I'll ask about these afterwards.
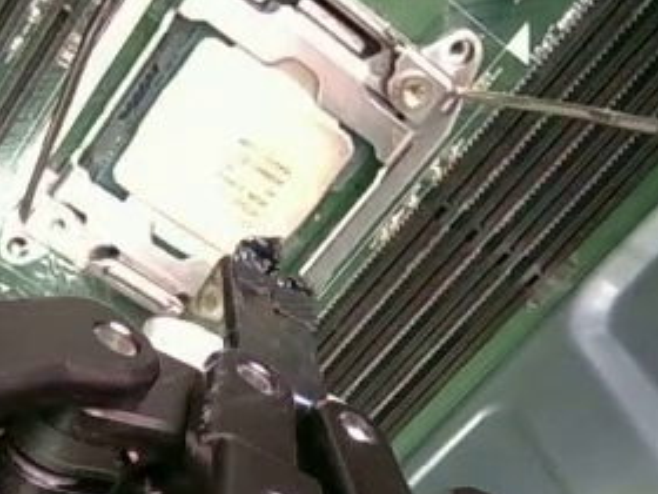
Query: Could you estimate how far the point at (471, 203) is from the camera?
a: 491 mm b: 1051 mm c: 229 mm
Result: c: 229 mm
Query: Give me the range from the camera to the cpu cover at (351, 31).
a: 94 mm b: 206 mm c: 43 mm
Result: b: 206 mm
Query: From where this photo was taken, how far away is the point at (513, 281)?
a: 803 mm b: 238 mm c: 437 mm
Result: b: 238 mm
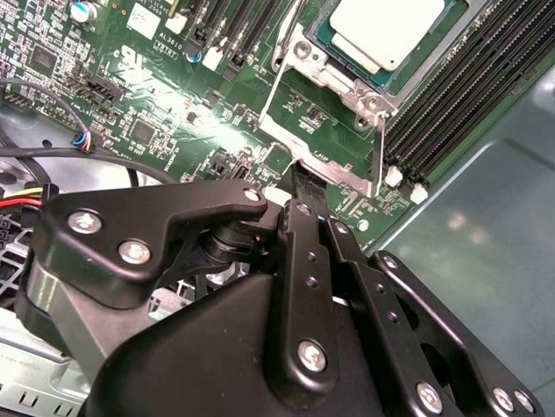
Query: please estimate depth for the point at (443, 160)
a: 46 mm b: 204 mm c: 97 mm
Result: b: 204 mm
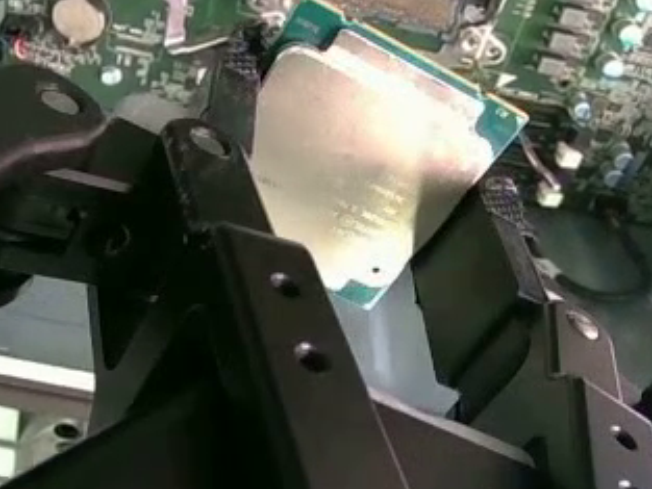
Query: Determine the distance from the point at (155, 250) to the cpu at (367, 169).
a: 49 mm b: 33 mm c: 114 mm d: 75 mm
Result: a: 49 mm
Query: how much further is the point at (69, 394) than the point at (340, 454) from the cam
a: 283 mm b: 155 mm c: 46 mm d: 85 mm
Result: b: 155 mm
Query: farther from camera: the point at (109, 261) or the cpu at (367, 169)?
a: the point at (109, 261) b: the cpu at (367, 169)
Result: b: the cpu at (367, 169)
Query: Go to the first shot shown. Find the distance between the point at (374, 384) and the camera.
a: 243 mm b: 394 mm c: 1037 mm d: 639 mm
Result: a: 243 mm
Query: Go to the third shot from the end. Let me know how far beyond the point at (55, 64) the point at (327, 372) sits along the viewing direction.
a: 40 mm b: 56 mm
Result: a: 40 mm
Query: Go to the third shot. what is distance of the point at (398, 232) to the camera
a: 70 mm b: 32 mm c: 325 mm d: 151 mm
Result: d: 151 mm
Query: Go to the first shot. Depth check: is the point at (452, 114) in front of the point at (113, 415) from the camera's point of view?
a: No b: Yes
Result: a: No
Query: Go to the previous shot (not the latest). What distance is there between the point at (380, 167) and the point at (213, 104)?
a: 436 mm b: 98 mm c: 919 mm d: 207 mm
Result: b: 98 mm
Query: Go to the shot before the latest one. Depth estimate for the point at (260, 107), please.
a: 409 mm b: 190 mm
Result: b: 190 mm
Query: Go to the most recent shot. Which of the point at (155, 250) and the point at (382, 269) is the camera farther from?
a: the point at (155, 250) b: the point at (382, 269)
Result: b: the point at (382, 269)
